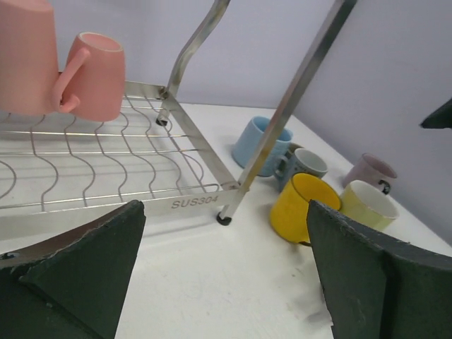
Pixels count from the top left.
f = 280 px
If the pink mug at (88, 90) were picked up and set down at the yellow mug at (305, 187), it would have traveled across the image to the right.
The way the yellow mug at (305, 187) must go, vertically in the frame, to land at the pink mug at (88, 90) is up.
